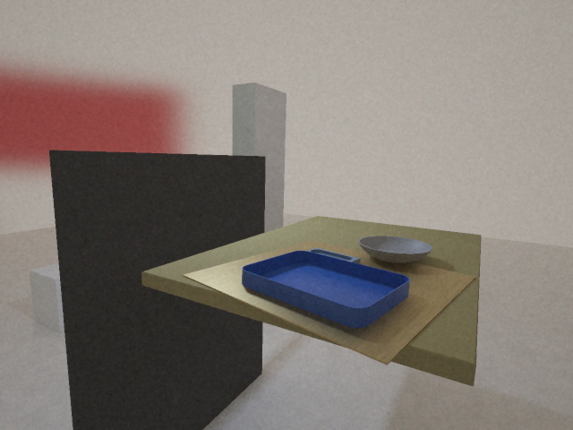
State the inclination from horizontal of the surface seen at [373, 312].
90°
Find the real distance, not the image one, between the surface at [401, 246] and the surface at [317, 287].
32.2 cm
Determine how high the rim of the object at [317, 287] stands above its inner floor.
2.5 cm
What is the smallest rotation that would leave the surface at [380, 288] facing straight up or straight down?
2°
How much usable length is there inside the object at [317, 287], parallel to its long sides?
23.4 cm
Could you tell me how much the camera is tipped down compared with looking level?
10°
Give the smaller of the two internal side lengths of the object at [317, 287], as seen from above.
17.0 cm
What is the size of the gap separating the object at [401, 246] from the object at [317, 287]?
9.2 cm
